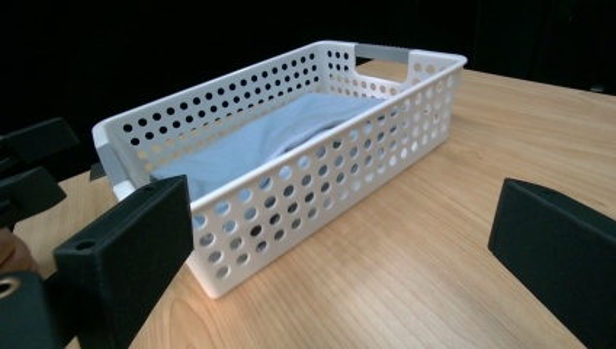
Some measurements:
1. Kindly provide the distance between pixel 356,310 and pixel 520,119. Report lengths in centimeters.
Approximately 28.4 cm
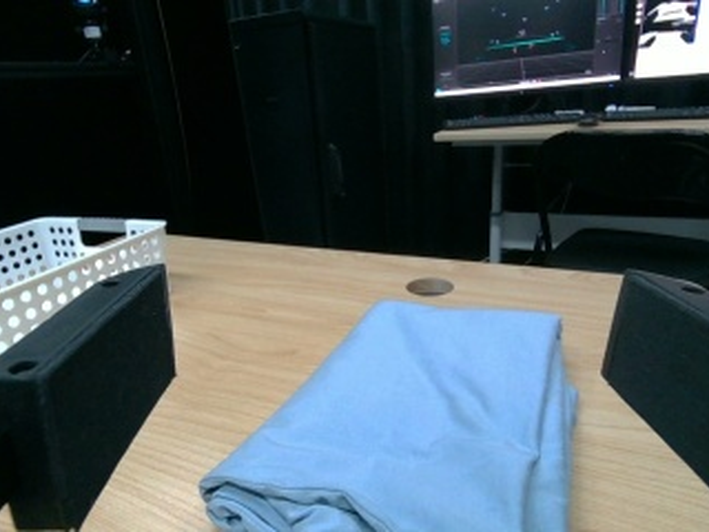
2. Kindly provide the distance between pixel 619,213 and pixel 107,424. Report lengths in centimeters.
Approximately 211.8 cm
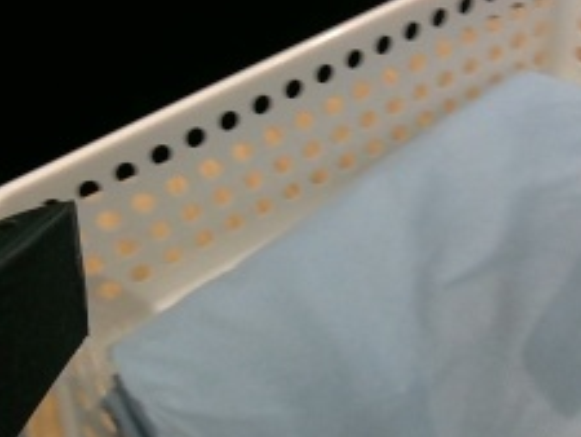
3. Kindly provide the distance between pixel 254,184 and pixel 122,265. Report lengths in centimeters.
Approximately 6.4 cm
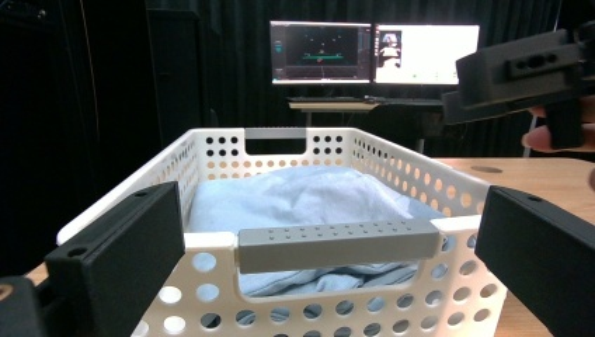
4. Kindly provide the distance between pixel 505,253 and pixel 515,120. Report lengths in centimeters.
Approximately 281.8 cm
